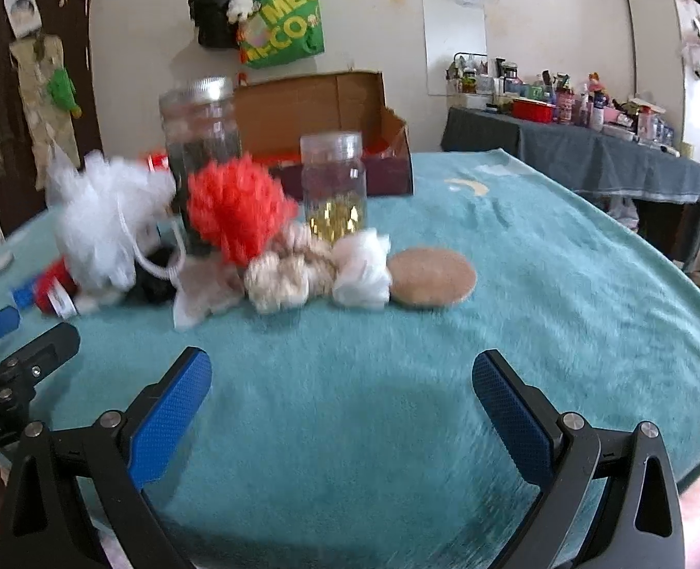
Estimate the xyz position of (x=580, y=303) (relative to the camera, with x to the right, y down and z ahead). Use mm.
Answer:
(133, 13, 149)

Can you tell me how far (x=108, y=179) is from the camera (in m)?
0.146

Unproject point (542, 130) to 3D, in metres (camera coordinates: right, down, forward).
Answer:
(0.517, -0.394, 0.658)

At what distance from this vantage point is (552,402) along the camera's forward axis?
10.3 cm

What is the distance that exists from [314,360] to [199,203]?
0.093 metres

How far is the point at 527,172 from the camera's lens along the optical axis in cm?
37.2

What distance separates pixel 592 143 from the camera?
65.7 centimetres

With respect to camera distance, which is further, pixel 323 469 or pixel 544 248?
pixel 544 248

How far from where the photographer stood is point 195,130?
0.572ft

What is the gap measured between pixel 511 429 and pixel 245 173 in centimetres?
15.5

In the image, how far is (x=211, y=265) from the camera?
0.580ft

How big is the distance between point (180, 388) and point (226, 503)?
0.138 ft

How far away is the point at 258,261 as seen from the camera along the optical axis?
15.6 centimetres

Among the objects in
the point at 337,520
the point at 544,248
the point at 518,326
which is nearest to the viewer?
the point at 337,520

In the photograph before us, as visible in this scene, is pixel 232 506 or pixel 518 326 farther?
pixel 518 326

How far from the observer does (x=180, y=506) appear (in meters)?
0.077

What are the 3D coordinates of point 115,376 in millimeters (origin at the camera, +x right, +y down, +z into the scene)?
(-118, 49, 125)

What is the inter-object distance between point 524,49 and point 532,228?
4.810ft

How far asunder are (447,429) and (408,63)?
1.441 meters

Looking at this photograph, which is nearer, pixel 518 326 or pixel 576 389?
pixel 576 389

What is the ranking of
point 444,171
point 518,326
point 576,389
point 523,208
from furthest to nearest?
1. point 444,171
2. point 523,208
3. point 518,326
4. point 576,389

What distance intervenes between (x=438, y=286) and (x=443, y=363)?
0.153 feet

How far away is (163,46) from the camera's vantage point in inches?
39.94
